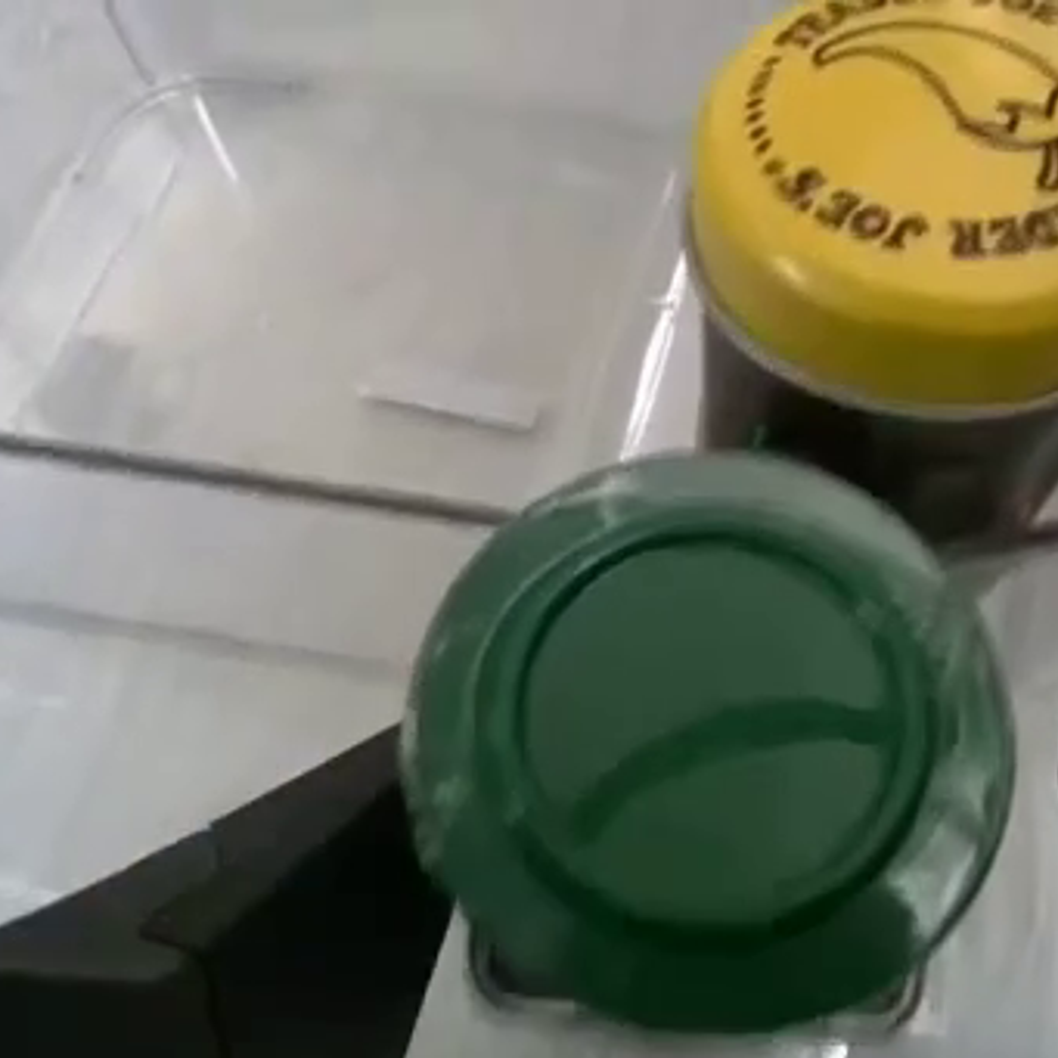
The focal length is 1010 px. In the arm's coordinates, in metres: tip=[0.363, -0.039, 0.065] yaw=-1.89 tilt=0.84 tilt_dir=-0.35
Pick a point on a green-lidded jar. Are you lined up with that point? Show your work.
Green-lidded jar: at (705, 739)
Where the gripper would land if lowered vertically: (774, 744)
Offset right in the picture ≈ -0.009 m
Offset up in the picture ≈ -0.011 m
Picture right, in the arm's axes = (cos(yaw), sin(yaw)) = (cos(-1.89), sin(-1.89)) = (-0.314, -0.949)
Picture up, in the arm's axes = (-sin(yaw), cos(yaw)) = (0.949, -0.314)
Move = offset right × picture right + offset up × picture up = -0.009 × (-0.314, -0.949) + (-0.011) × (0.949, -0.314) = (-0.008, 0.012) m
Goal = tip + move = (0.363, -0.039) + (-0.008, 0.012) = (0.355, -0.027) m
Distance to move = √((-0.008)² + 0.012²) = 0.014 m
Lined up (within 0.02 m)? 0.014 < 0.02, so yes
